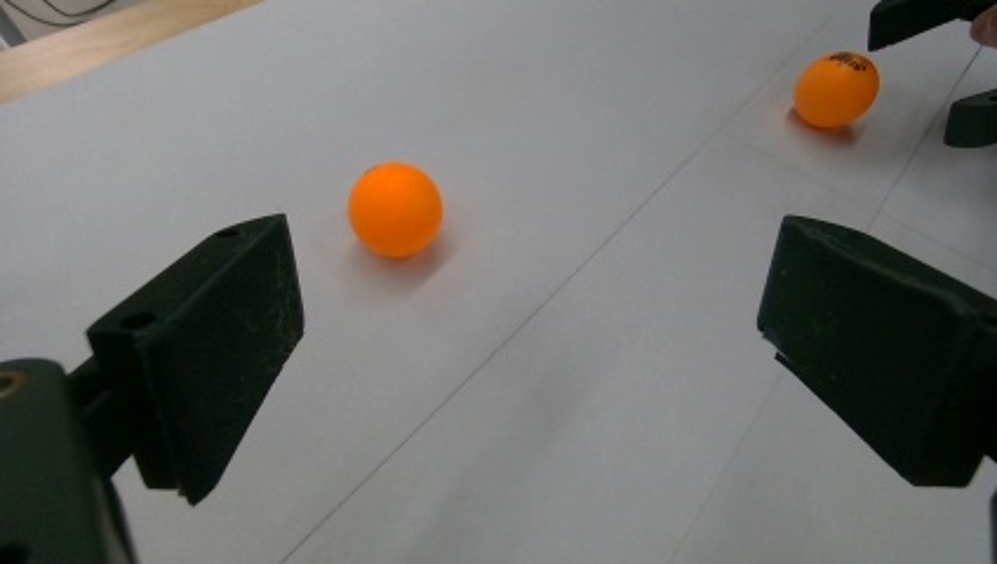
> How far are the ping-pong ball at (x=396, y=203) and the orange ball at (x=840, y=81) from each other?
247 mm
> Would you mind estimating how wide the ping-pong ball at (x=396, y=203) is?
39 mm
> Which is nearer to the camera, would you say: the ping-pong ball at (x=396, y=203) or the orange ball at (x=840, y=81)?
the ping-pong ball
